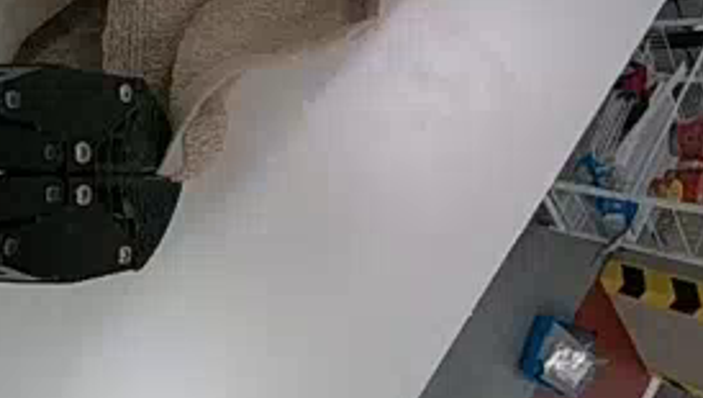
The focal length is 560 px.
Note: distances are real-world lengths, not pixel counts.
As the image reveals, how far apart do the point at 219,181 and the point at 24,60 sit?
0.333ft

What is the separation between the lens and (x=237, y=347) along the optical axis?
31.1 centimetres

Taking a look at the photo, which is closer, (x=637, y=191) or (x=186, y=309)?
(x=186, y=309)

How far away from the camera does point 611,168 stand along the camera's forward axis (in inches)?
64.11

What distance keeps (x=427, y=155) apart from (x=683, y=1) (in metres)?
2.40

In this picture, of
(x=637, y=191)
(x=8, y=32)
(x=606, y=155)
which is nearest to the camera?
(x=8, y=32)

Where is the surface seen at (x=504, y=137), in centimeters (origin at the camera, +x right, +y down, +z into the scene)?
(11.6, -4.7, 41.7)

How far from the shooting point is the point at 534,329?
6.298 feet

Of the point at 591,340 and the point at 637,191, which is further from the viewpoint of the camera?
the point at 591,340

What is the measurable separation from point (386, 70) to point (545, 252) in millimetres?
1708

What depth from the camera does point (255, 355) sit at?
0.32m

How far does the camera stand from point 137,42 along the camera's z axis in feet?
0.78

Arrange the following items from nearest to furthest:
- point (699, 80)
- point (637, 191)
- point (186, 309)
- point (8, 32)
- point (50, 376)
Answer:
point (8, 32), point (50, 376), point (186, 309), point (637, 191), point (699, 80)

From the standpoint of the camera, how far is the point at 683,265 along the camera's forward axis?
1.94m

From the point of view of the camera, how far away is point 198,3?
0.846 ft

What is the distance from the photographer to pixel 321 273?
337 mm

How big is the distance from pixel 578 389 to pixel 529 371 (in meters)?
0.21

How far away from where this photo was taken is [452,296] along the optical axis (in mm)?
409

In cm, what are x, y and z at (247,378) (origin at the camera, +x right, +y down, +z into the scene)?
(-5.8, 10.0, 31.8)

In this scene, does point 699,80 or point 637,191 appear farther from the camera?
point 699,80

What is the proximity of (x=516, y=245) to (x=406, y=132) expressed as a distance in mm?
1536

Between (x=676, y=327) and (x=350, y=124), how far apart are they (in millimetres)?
2198

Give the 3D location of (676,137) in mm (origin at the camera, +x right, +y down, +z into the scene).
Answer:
(894, -170, 1493)
